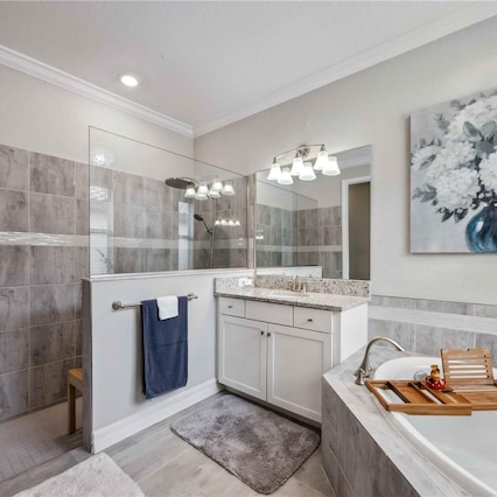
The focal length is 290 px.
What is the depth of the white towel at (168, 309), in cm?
208.5
